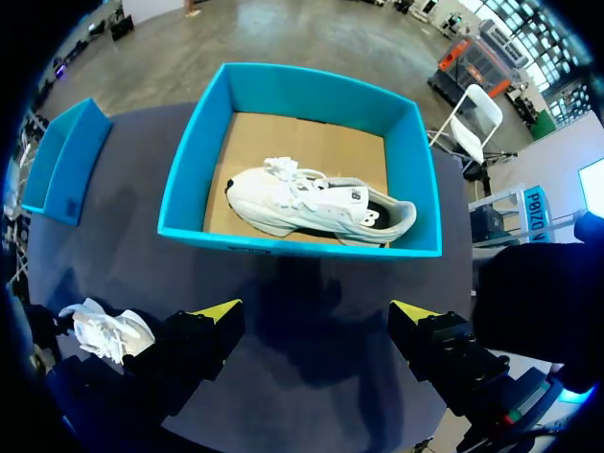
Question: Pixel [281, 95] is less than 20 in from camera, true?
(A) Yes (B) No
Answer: A

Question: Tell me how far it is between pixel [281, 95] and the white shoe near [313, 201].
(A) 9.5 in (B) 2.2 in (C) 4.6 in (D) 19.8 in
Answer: A

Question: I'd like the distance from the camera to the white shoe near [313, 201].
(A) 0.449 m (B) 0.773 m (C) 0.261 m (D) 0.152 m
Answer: C

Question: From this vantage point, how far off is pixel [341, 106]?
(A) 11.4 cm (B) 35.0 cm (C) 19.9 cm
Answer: B

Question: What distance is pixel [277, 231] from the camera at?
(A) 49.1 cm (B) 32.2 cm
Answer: B

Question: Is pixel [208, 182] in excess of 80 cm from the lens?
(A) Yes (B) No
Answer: B

